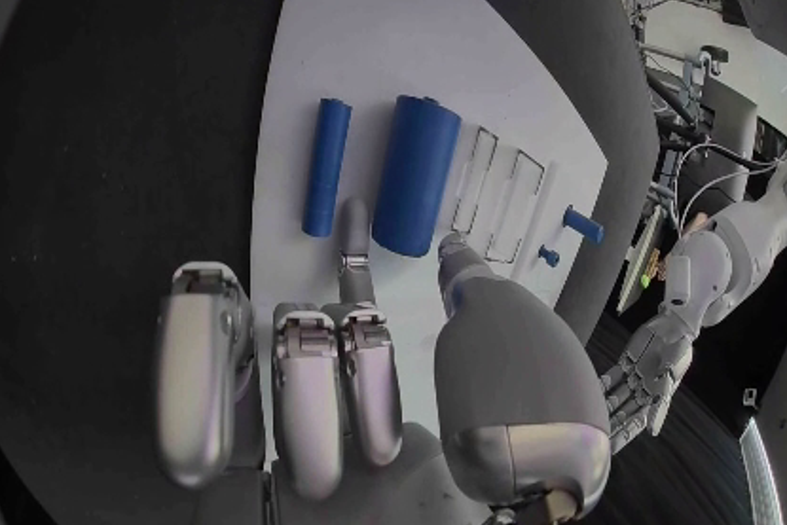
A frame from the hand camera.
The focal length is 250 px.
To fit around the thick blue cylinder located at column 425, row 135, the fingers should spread 2.9 centimeters.
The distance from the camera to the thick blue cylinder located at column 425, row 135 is 10.5 centimeters.
